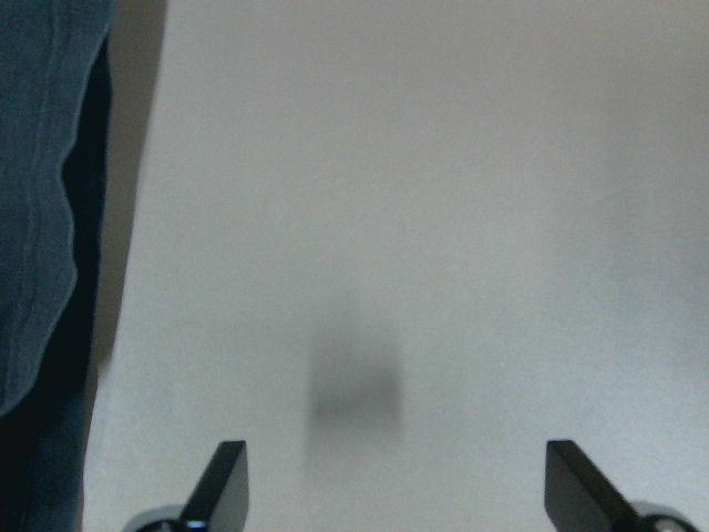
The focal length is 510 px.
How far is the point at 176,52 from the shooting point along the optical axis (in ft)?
0.687

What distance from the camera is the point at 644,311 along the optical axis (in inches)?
8.23

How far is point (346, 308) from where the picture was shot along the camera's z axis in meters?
0.204

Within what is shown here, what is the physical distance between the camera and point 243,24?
0.700ft

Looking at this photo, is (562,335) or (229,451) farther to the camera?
(562,335)

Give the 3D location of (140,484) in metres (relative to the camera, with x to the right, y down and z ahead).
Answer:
(-0.079, 0.080, 0.187)

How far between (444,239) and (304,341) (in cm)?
7.1

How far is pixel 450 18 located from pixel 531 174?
0.077 meters

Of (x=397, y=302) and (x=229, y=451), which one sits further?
(x=397, y=302)

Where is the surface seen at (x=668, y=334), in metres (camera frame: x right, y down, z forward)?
(0.130, 0.029, 0.213)

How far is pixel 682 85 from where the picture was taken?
231mm

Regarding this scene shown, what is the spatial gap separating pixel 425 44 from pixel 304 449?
0.175 meters

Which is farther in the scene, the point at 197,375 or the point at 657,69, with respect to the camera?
the point at 657,69

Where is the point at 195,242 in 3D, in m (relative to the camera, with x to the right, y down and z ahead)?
(-0.063, -0.009, 0.202)

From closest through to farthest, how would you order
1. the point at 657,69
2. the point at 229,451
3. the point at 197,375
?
1. the point at 229,451
2. the point at 197,375
3. the point at 657,69

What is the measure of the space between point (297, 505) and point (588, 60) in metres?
0.224

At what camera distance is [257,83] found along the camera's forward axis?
21.2 centimetres

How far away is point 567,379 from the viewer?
0.207m

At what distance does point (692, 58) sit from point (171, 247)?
0.245 metres

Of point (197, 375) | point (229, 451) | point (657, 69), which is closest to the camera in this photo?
point (229, 451)

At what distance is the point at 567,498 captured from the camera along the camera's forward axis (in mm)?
124

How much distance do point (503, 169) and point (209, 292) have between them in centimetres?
13.2

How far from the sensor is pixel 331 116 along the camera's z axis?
21.4 cm
